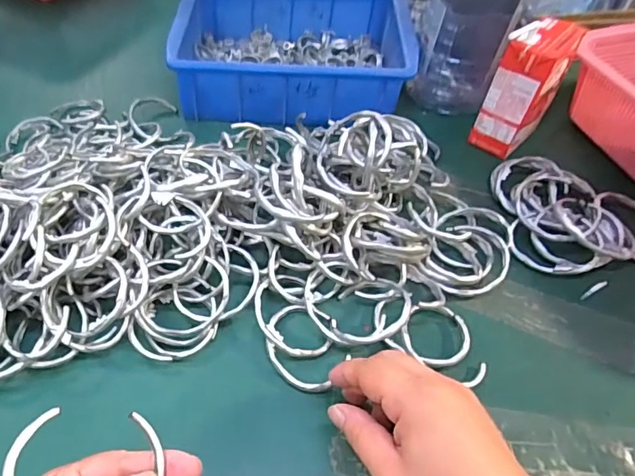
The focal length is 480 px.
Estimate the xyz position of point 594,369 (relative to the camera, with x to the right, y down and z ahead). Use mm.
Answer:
(186, 91, 370)

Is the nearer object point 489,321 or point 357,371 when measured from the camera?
point 357,371

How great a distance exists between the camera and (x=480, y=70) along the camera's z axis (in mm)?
532

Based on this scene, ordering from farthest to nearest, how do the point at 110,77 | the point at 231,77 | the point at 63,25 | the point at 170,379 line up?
the point at 63,25
the point at 110,77
the point at 231,77
the point at 170,379

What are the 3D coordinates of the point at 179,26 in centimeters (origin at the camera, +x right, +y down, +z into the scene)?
(-14.8, -22.5, 50.0)

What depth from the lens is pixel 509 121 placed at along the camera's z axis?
484 millimetres

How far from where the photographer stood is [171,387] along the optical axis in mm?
321

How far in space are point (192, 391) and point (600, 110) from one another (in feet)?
1.458

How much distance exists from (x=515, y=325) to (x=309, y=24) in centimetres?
41.2

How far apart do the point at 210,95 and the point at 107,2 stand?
33.2cm

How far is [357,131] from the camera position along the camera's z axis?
15.54 inches

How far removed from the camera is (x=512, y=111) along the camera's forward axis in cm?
47.6

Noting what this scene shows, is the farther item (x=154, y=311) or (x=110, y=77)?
(x=110, y=77)

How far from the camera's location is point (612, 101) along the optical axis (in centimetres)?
48.2

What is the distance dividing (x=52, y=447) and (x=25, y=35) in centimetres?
54.9

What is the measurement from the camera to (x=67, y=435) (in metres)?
0.290

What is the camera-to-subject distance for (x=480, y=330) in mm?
381

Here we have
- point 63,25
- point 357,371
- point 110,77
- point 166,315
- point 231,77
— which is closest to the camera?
point 357,371

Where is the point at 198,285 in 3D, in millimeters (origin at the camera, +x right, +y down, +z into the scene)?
(-93, 37, 365)

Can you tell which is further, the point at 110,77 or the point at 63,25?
the point at 63,25

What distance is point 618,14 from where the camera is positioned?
59.6cm

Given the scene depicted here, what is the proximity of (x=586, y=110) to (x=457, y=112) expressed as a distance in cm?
11.3

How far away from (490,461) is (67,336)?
0.866 ft
